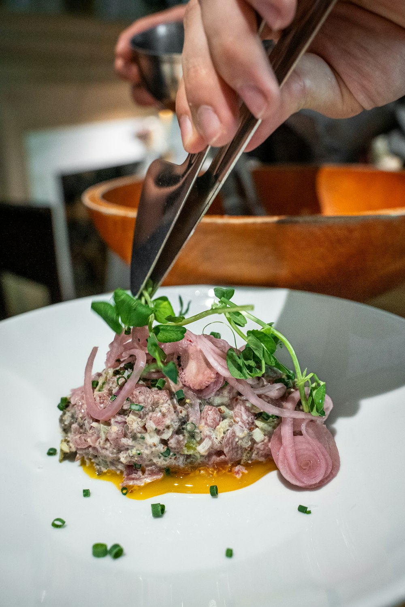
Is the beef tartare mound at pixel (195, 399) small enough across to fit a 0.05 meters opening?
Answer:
Nope
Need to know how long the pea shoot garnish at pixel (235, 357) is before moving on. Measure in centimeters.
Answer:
10.2 centimeters
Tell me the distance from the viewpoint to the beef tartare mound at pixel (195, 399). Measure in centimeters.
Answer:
29.2 centimeters
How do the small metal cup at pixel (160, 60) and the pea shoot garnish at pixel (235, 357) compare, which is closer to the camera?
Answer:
The pea shoot garnish
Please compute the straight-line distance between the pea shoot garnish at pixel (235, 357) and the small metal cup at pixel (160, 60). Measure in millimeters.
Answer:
200 millimeters
